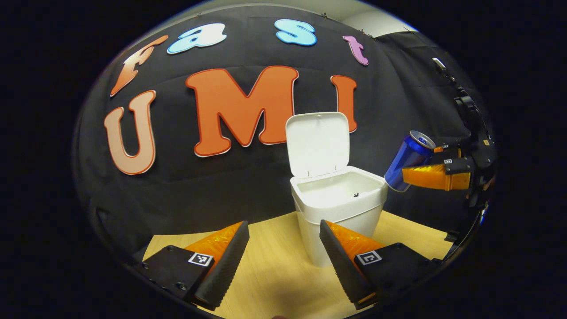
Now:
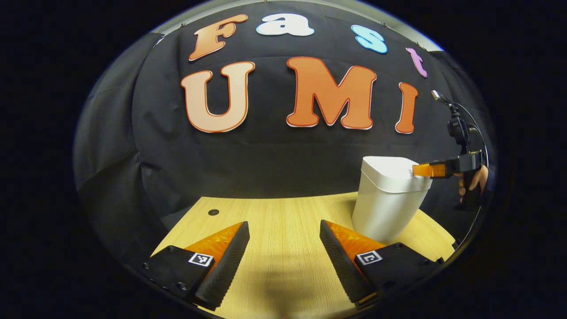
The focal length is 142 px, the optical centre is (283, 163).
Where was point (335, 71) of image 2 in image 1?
[244, 78]
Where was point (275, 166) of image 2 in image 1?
[200, 202]
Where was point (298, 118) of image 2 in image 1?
[207, 147]
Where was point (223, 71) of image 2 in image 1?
[130, 105]
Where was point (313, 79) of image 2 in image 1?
[216, 95]
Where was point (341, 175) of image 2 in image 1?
[277, 198]
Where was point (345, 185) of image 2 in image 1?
[284, 209]
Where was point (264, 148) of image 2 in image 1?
[181, 184]
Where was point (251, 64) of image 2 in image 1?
[152, 93]
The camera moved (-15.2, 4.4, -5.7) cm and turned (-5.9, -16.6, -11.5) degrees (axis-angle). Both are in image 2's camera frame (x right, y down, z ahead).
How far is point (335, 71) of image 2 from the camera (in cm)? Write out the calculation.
Same point in image 1: (244, 78)
Lens distortion: too large to triangulate
Depth by eye ≈ 40.0 cm
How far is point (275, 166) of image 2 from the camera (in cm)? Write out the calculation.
Same point in image 1: (200, 202)
Lens distortion: too large to triangulate
Depth by eye ≈ 56.5 cm
